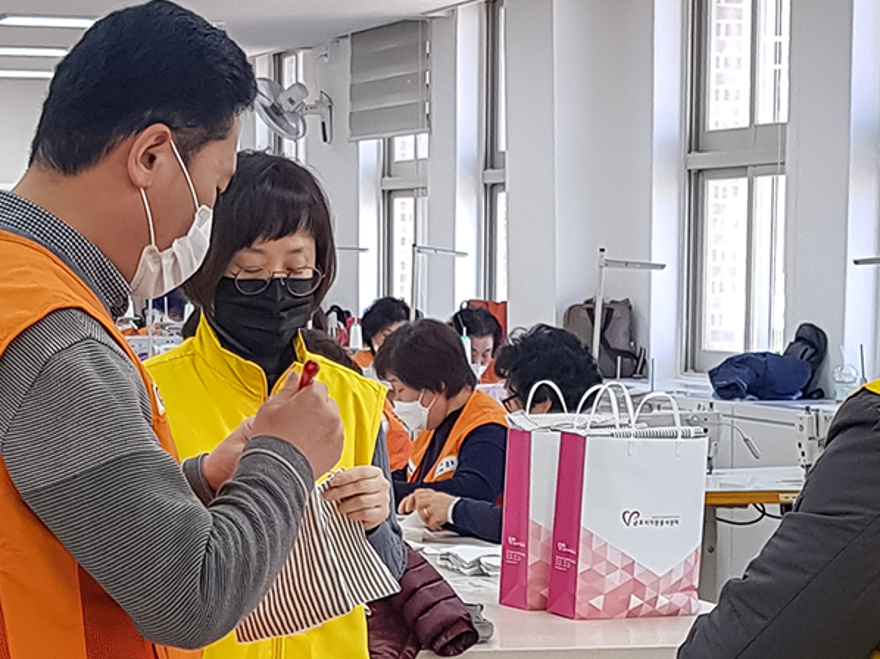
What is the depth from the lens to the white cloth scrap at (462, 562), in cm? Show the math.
Opposite edges: (425, 554), (500, 556)
Real span across the line of sight ≈ 17.3 cm
Span in pixels = √((500 − 425)² + (556 − 554)²) = 75 px
Focal length ≈ 1570 px
Distance from the camera = focal length × real span / span in pixels = 1570 × 17.3 / 75 = 362.1 cm
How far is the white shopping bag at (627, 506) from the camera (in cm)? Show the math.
Opposite edges: (648, 395), (632, 617)
Real span across the line of sight ≈ 38.9 cm
Span in pixels = √((648 − 632)² + (617 − 395)²) = 223 px
Distance from the camera = focal length × real span / span in pixels = 1570 × 38.9 / 223 = 273.9 cm
